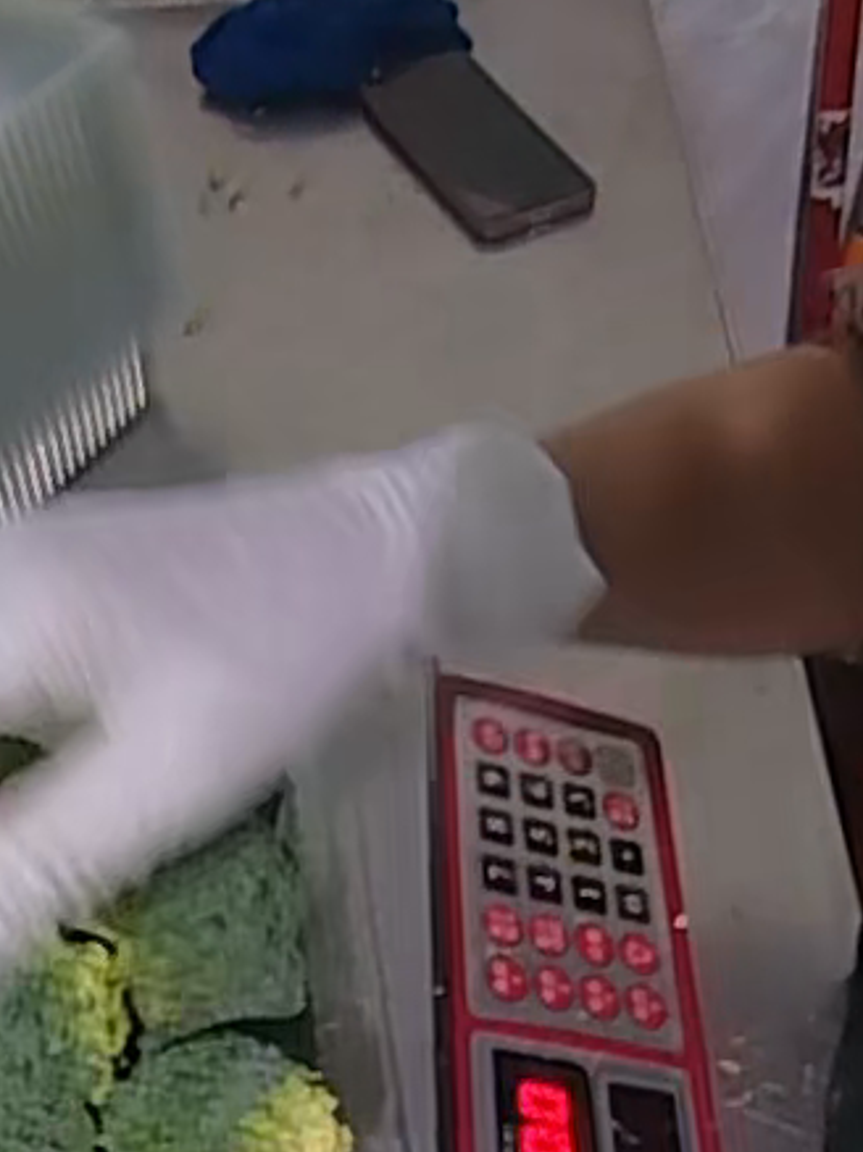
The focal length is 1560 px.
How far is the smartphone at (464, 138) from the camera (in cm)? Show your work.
Edges: (397, 67), (551, 233)
Physical size parallel to the image plane ≈ 12.8 cm
Apparent size = sqrt((551 - 397)^2 + (233 - 67)^2) = 226 px
Distance = focal length * physical size / apparent size = 1560 * 12.8 / 226 = 88.4 cm
